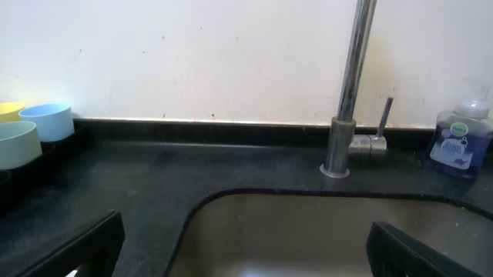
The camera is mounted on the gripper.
1. Is the gripper's right side, from the camera's view, the side facing the faucet?
Yes
2. Suppose the faucet gets nudged to the left in the picture; would it end up more centred?
Yes
